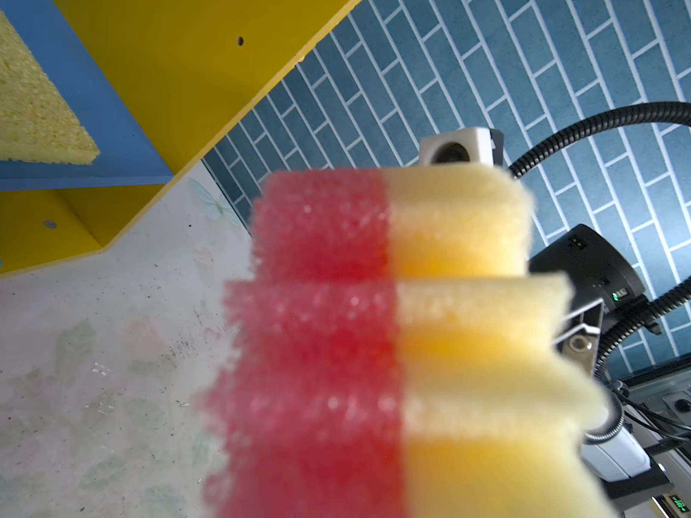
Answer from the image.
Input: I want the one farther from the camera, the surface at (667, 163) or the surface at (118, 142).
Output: the surface at (667, 163)
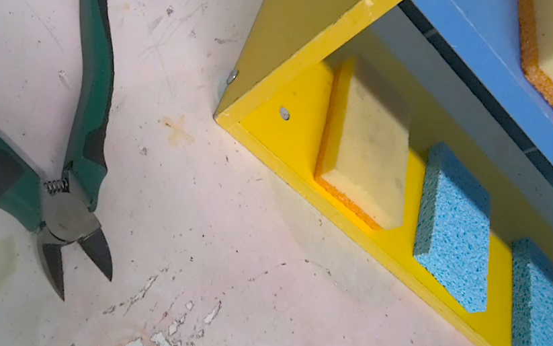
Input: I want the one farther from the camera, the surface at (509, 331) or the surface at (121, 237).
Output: the surface at (509, 331)
